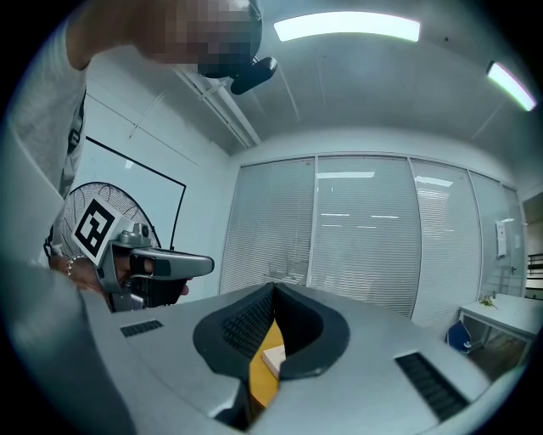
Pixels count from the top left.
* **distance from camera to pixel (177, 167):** 139.4 cm.
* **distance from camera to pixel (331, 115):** 160.1 cm.
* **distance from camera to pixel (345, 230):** 124.5 cm.
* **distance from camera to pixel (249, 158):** 193.6 cm.
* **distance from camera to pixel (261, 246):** 153.4 cm.
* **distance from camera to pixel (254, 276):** 147.5 cm.
